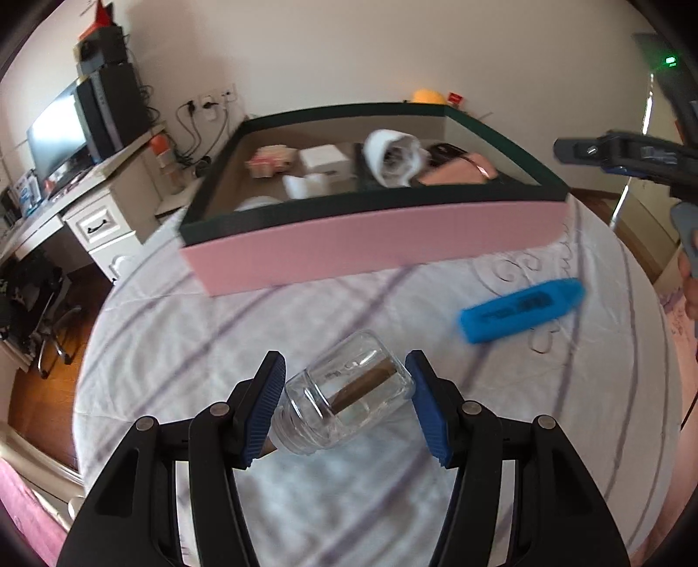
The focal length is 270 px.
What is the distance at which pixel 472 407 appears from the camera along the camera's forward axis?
2.87 inches

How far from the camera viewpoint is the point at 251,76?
2.717 feet

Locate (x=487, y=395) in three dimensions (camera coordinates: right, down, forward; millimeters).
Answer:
(74, 55, 115)

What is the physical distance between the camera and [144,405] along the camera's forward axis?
0.117m

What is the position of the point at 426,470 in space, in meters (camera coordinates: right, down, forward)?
(0.037, 0.082, 0.095)

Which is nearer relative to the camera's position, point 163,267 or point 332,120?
point 163,267

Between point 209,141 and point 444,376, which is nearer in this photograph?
point 444,376

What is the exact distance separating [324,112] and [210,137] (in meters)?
1.025

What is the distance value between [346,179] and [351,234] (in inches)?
4.77

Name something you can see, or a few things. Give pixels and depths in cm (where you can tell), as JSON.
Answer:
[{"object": "monitor", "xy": [57, 127]}, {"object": "blue marker-like case", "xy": [521, 310], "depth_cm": 13.1}, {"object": "clear glass jar", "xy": [345, 395]}, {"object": "white roll", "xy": [393, 159], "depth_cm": 21.9}, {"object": "pink box", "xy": [371, 238], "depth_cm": 15.4}]

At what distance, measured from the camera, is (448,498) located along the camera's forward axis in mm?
85

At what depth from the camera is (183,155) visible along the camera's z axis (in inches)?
39.58

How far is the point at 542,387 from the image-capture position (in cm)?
11.0

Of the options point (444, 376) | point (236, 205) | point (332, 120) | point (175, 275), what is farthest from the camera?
point (332, 120)

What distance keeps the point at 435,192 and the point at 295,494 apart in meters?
0.169

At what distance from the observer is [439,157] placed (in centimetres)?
24.7

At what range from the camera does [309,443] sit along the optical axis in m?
0.095

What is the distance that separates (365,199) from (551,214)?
148 mm
